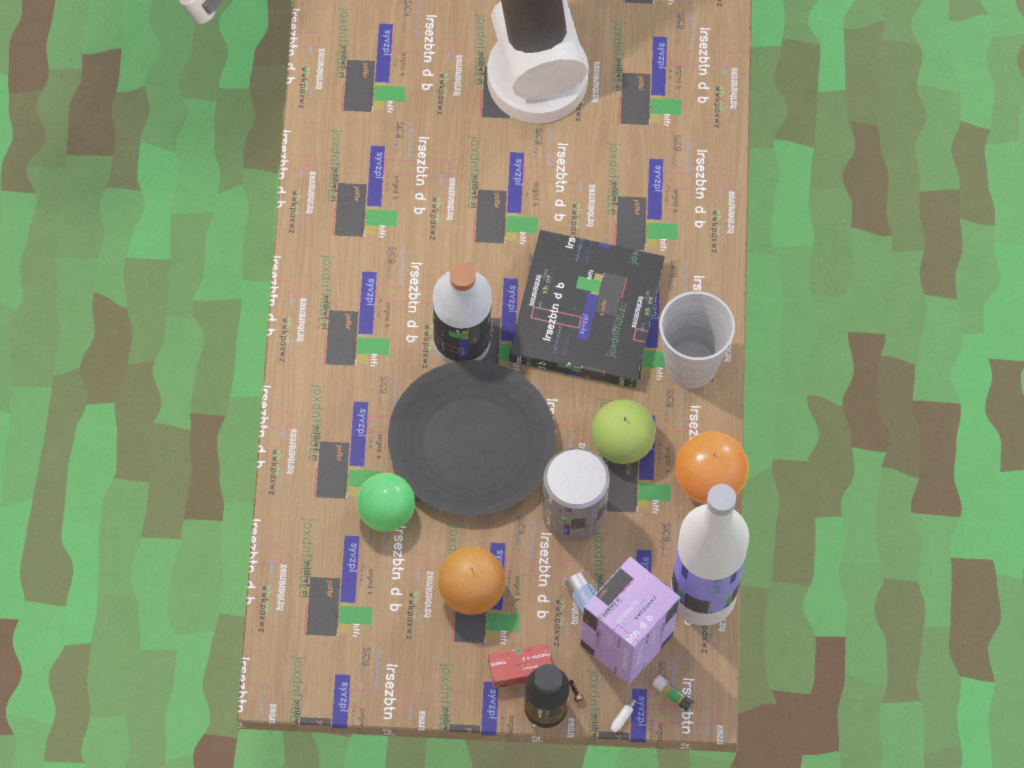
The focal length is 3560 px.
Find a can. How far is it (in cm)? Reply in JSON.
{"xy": [575, 494], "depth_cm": 398.9}
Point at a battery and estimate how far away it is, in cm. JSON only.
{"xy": [673, 693], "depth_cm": 399.9}
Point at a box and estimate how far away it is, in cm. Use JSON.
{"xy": [516, 664], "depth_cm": 400.1}
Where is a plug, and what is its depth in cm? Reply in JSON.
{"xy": [623, 716], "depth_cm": 399.1}
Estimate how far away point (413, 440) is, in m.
4.121
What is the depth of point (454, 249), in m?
4.229
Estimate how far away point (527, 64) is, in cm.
418.2
